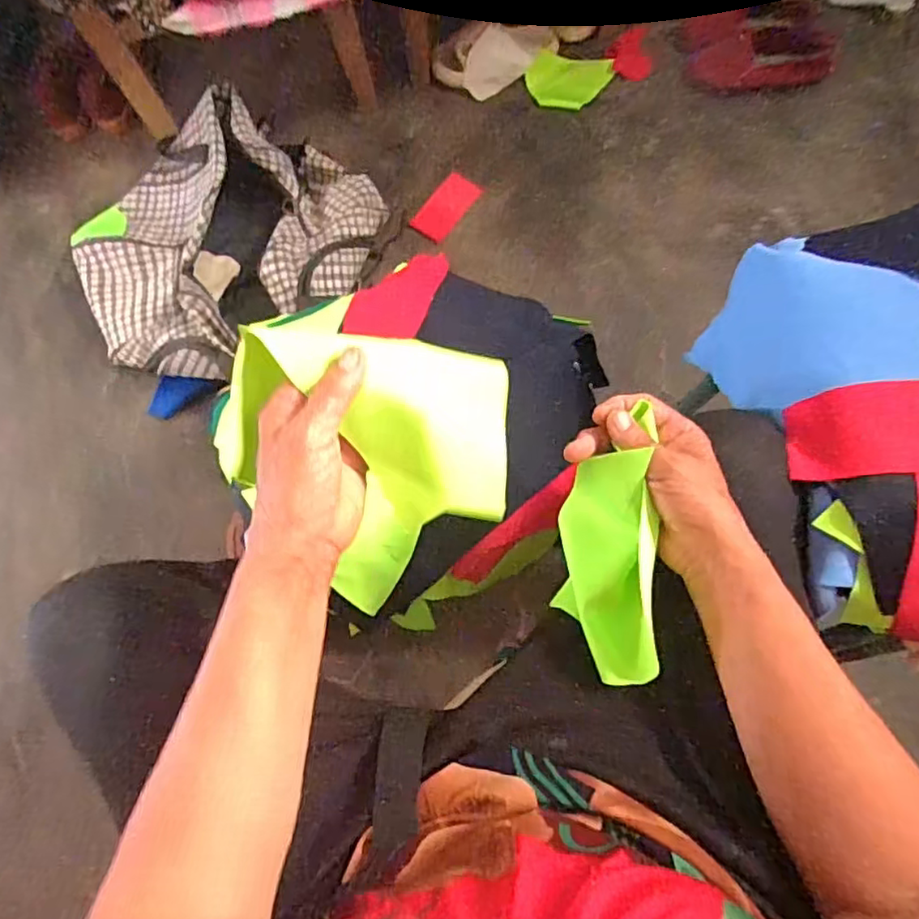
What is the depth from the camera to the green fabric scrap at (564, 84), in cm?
109.6
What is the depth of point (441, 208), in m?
1.043
